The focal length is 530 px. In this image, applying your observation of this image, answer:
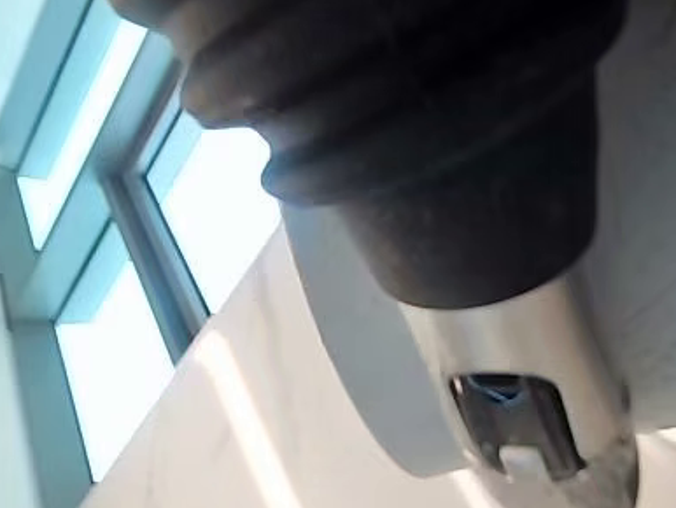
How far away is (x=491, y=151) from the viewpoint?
0.068 metres

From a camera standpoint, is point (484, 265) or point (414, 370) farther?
point (414, 370)

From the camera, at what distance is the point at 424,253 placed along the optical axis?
0.249 feet

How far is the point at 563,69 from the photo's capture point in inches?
2.48

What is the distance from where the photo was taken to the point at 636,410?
98 millimetres

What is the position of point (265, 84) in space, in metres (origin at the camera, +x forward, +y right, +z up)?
(0.077, -0.011, 0.026)

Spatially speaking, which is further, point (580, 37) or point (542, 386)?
point (542, 386)

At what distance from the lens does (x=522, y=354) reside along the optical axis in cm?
8.1

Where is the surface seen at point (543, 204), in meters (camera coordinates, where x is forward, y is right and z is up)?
(0.080, 0.030, 0.007)

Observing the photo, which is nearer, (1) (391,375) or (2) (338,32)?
(2) (338,32)

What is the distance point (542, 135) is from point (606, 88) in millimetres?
24

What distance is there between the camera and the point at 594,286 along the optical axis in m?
0.092

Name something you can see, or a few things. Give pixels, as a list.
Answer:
- bright window (211,177)

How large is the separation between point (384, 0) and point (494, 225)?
0.035 m

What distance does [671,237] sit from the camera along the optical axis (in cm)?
9.2

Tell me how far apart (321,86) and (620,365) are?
7.0 centimetres

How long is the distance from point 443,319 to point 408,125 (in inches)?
1.11

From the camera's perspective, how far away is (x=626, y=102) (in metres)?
0.085
